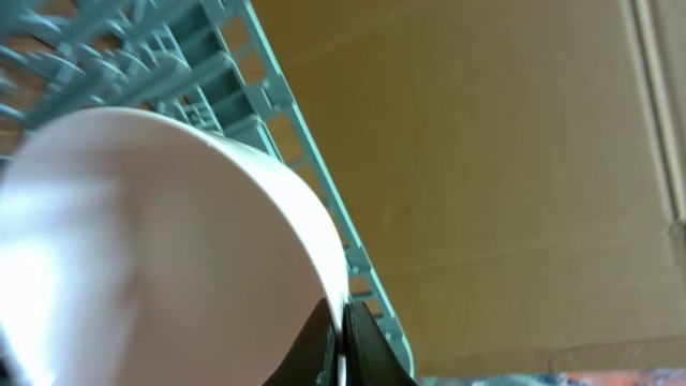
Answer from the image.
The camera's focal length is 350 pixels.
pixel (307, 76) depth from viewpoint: 525 mm
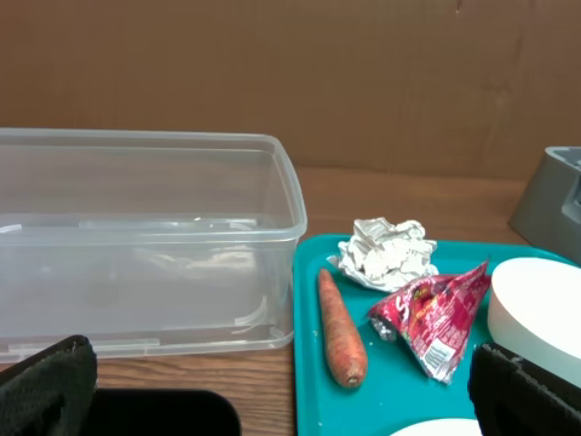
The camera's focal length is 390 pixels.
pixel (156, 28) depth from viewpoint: 528 mm
